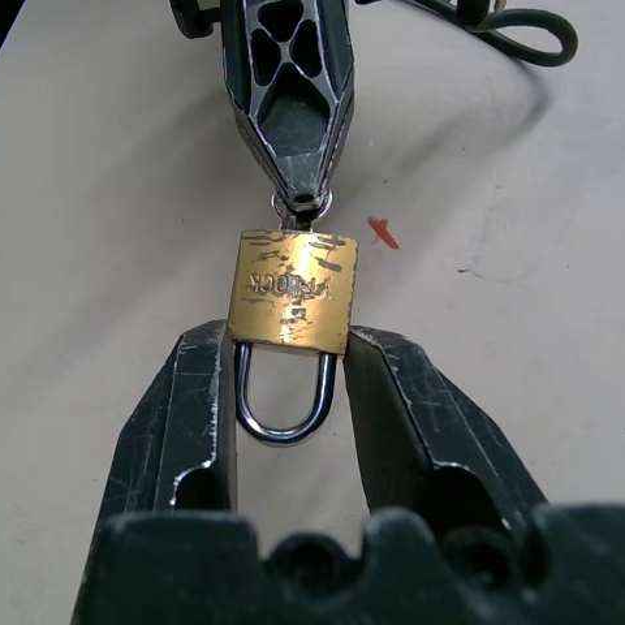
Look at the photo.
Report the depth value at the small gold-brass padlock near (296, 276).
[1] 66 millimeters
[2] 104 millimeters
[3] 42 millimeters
[2] 104 millimeters
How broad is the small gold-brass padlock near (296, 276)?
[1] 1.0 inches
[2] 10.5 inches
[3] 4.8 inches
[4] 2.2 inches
[1] 1.0 inches
